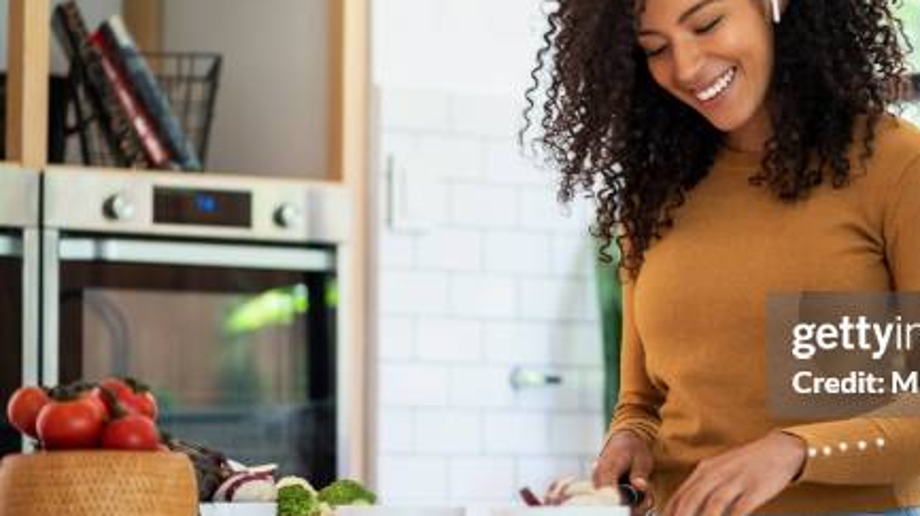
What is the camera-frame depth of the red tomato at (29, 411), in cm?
216.3
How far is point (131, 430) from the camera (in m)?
2.143
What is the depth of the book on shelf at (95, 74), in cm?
477.3
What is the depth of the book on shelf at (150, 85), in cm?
479.7
